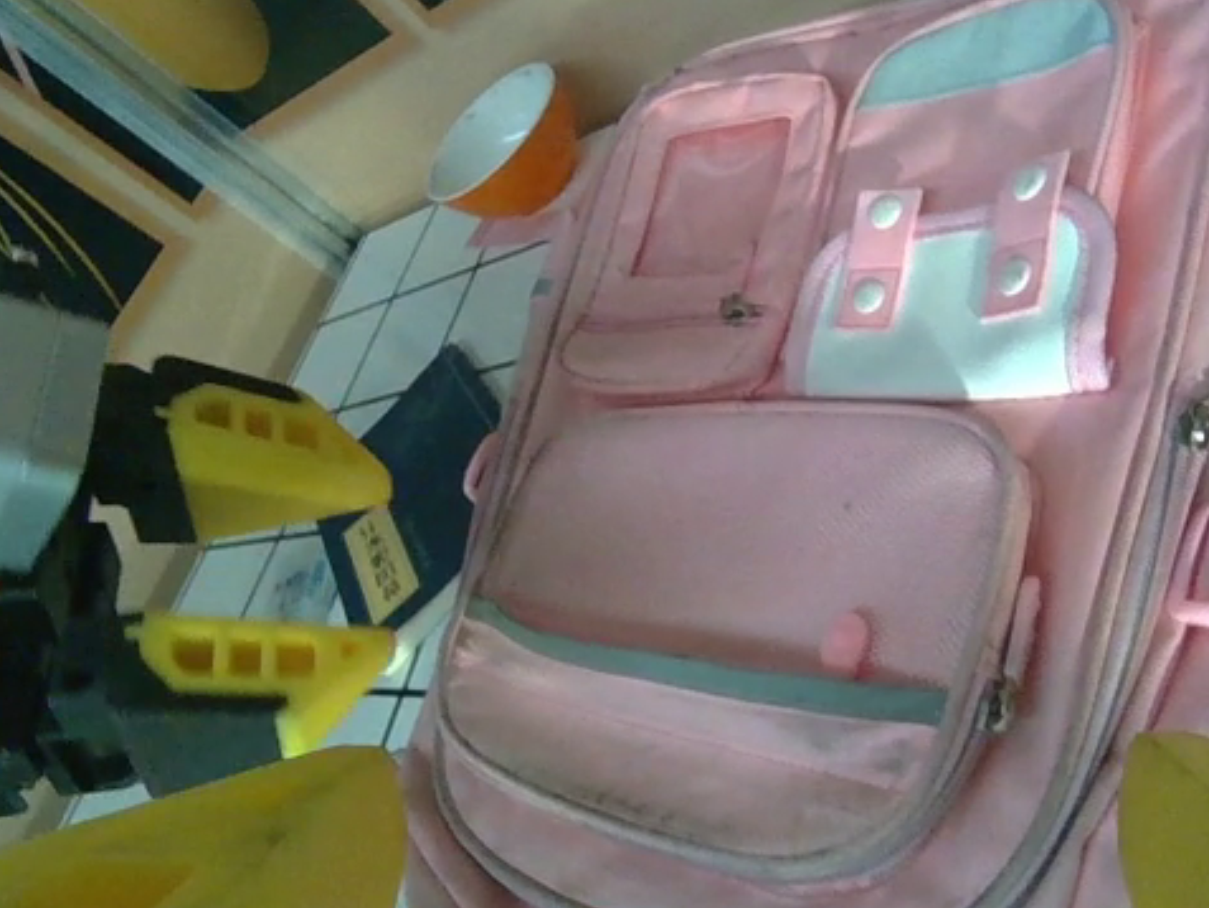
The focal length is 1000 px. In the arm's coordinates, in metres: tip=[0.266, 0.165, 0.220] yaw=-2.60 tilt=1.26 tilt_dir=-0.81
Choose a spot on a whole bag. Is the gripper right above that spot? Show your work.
Whole bag: pixel (784, 541)
Going straight down, the gripper lands: below the picture
Offset right in the picture: about -0.085 m
Offset up in the picture: about 0.149 m
Picture right, in the arm's axes = (cos(yaw), sin(yaw)) = (cos(-2.60), sin(-2.60)) = (-0.857, -0.516)
Picture up, in the arm's axes = (-sin(yaw), cos(yaw)) = (0.516, -0.857)
Move = offset right * picture right + offset up * picture up = -0.085 * (-0.857, -0.516) + 0.149 * (0.516, -0.857) = (0.150, -0.084) m
Target = tip + move = (0.266, 0.165) + (0.150, -0.084) = (0.416, 0.081) m
Length of the move = sqrt(0.150^2 + (-0.084)^2) = 0.172 m
Lined up (within 0.02 m)? 0.172 >= 0.02, so no
